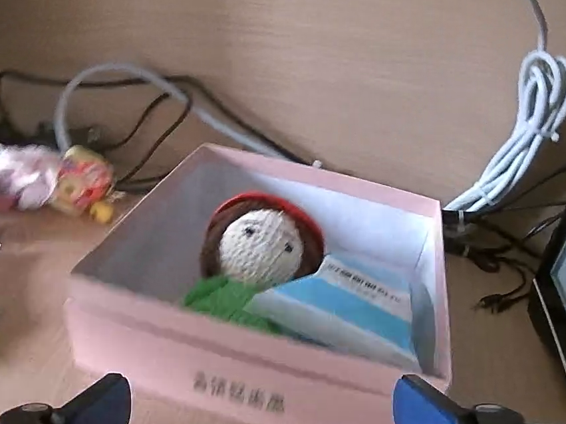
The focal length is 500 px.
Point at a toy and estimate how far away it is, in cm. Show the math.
Pixel: (84, 179)
Edge pixels: (80, 213), (98, 154)
Apparent size = √((98 − 80)² + (213 − 154)²) = 62 px
Physical size ≈ 5.1 cm
Depth = focal length × physical size ÷ apparent size = 500 × 5.1 ÷ 62 = 41.1 cm
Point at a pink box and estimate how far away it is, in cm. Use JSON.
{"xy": [132, 326], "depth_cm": 24.3}
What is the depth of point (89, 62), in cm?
43.9
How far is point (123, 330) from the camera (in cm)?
24.7
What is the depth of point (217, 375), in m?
0.245
